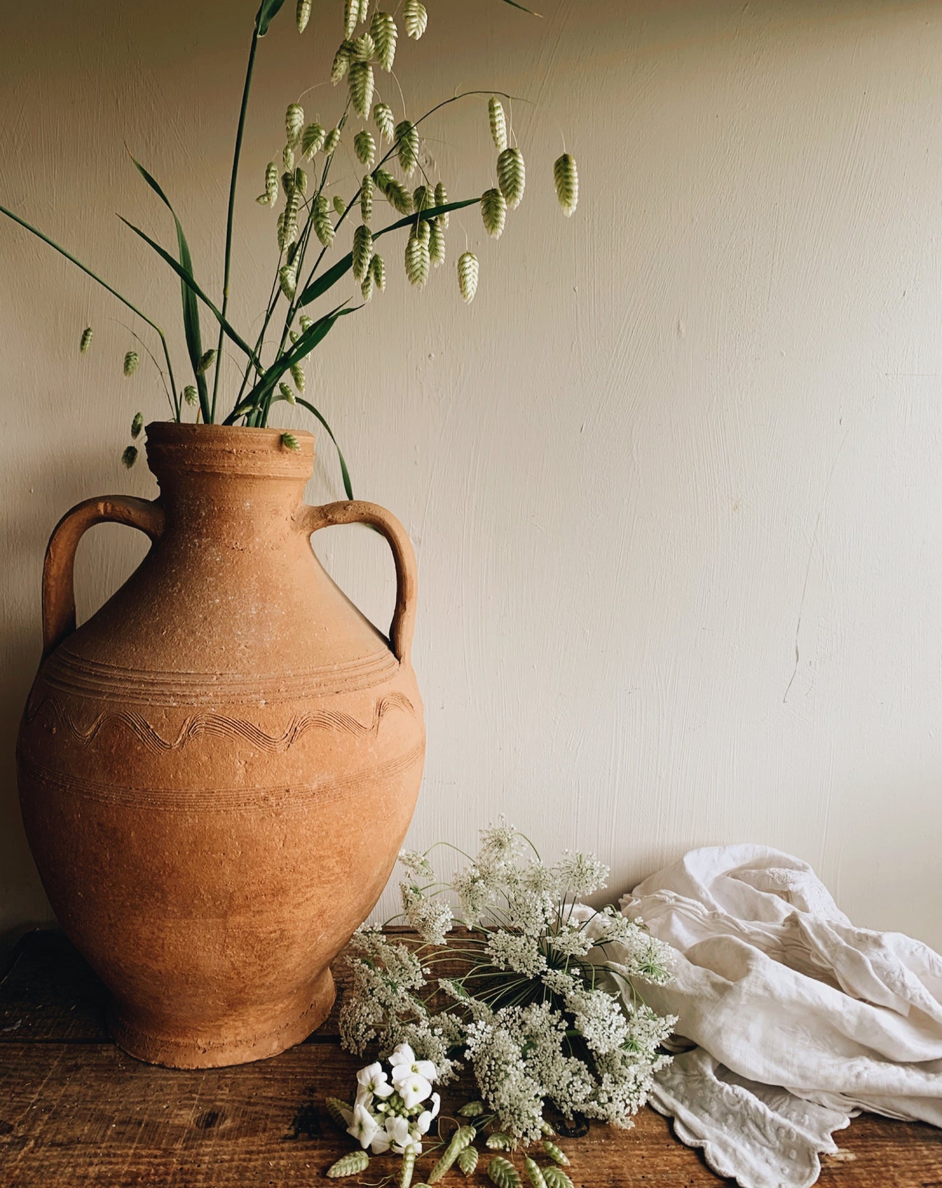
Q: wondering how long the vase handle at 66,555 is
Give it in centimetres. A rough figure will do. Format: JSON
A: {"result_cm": 8}
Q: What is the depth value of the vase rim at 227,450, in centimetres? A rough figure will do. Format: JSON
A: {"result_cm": 51}
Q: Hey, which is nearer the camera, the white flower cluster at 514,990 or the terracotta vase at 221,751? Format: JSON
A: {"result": "terracotta vase"}
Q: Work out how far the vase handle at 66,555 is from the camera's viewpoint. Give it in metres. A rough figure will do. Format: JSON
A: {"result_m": 0.54}
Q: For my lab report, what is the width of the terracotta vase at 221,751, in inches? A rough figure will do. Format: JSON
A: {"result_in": 7}
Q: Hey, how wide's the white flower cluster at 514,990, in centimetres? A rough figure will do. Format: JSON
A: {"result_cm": 15}
